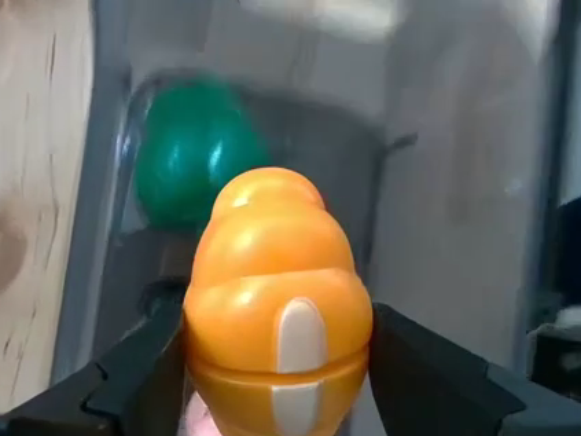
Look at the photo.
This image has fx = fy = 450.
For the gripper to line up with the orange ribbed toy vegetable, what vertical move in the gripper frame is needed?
Up: 0.6 inches
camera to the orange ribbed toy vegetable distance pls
Approximately 3.5 inches
